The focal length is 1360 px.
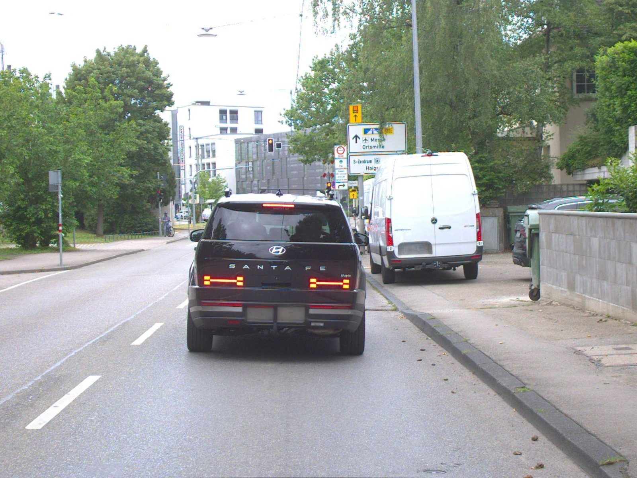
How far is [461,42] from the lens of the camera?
43.6m

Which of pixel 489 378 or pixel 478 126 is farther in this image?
pixel 478 126

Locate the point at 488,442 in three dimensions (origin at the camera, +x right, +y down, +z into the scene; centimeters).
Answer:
(116, 138, 934)

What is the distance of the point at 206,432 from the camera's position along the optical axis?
9.42 metres

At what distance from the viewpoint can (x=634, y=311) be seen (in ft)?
51.7

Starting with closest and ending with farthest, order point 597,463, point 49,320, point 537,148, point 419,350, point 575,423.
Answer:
point 597,463 < point 575,423 < point 419,350 < point 49,320 < point 537,148

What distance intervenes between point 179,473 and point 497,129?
35.9 metres

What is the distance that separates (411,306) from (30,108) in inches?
1037

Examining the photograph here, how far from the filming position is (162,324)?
17.9m

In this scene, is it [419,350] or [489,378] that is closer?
[489,378]

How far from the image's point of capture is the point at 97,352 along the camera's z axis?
14.4 m

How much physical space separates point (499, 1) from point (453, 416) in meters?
30.6

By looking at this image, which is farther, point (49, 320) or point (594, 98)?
point (594, 98)

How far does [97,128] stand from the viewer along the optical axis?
193 feet

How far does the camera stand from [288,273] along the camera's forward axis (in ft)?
43.9

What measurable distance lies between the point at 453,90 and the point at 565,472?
3465 cm

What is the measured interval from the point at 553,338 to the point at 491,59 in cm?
2623

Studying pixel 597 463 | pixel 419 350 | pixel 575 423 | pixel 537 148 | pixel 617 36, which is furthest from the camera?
pixel 537 148

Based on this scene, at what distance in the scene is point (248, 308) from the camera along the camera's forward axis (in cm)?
1335

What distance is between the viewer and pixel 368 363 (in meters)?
14.0

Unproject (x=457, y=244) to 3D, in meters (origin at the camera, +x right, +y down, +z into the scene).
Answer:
(2.75, 0.12, 27.10)

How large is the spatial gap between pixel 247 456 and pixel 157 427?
1.25 metres

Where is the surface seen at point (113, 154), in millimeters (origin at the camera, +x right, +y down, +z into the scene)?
(-8877, -3647, 58987)
